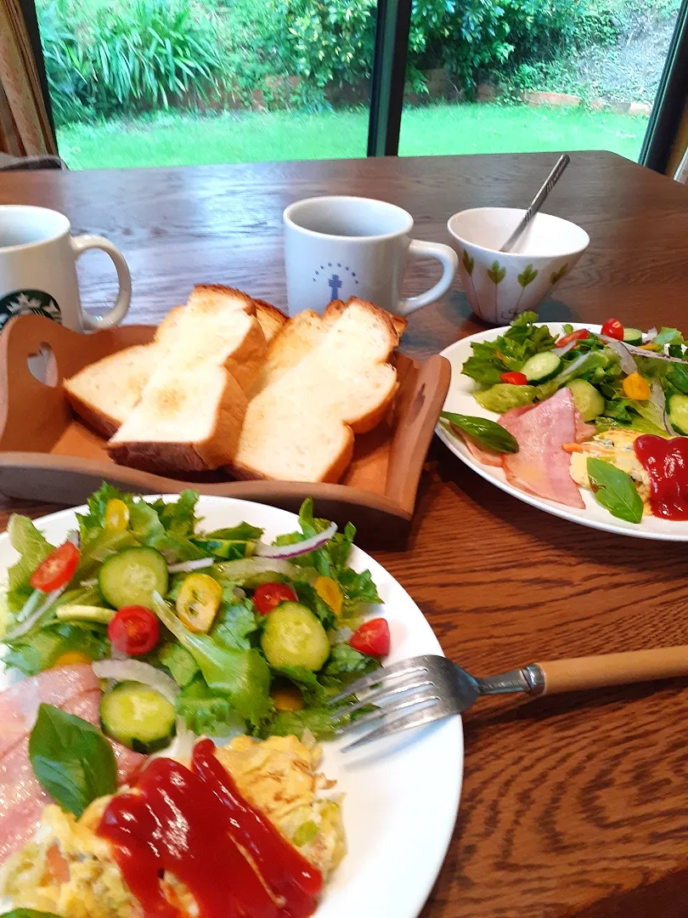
Q: Say the depth of the omelette at (614, 456).
A: The camera is 530 mm from the omelette at (614, 456).
Q: Say the depth of the white bowl at (515, 268).
A: The camera is 639 mm from the white bowl at (515, 268).
Q: Say the depth of the white ceramic mug at (355, 254).
A: The camera is 579 mm from the white ceramic mug at (355, 254).
Q: Say the depth of the spoon at (538, 201).
A: The camera is 687 mm from the spoon at (538, 201).
Q: Say the depth of the sliced ham at (544, 449).
A: The camera is 536 mm from the sliced ham at (544, 449).
Q: Say the depth of the spot at pixel (660, 738).
A: The camera is 414 mm from the spot at pixel (660, 738).
Q: Depth to the spot at pixel (367, 521), please.
A: About 469 mm.
